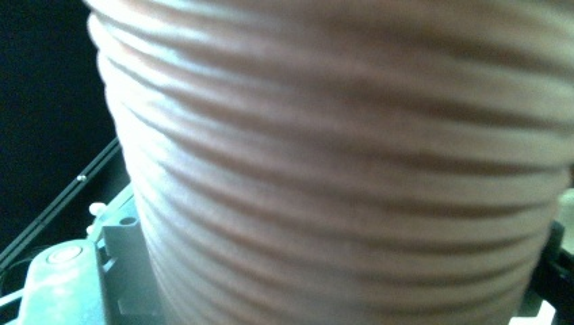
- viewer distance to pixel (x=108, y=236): 6.3 cm
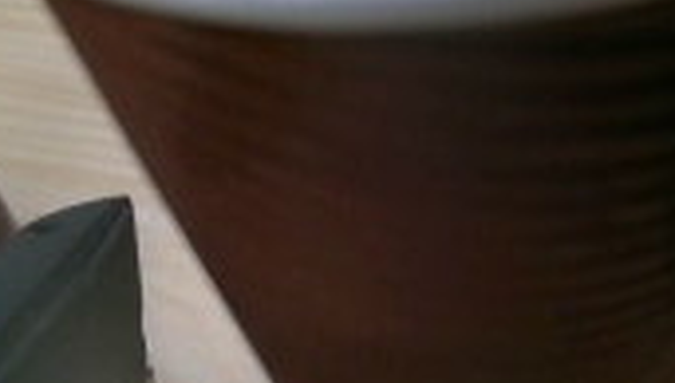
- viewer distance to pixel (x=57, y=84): 24.8 cm
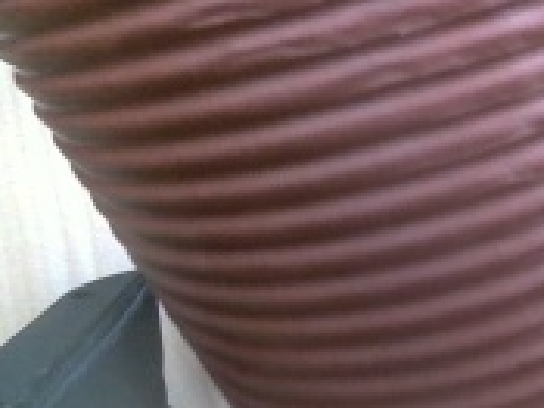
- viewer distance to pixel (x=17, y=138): 17.2 cm
